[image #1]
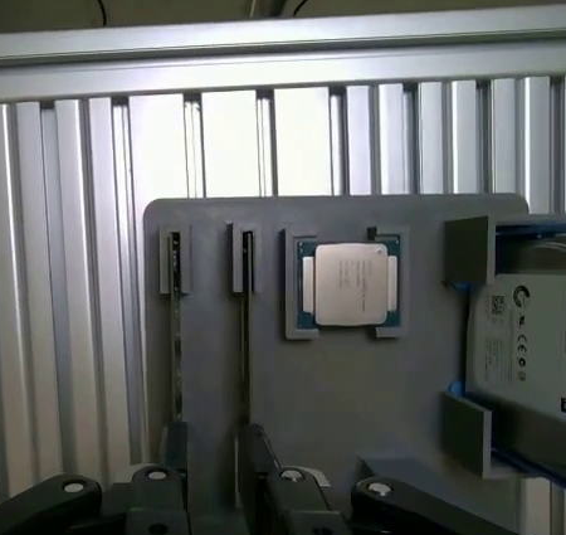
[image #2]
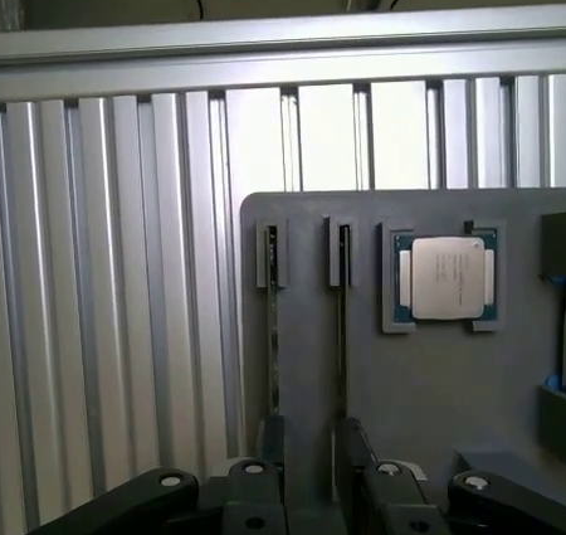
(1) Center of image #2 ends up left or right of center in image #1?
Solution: left
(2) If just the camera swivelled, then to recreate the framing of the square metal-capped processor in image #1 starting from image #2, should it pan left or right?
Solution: right
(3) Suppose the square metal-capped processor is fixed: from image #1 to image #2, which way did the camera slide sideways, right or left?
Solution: left
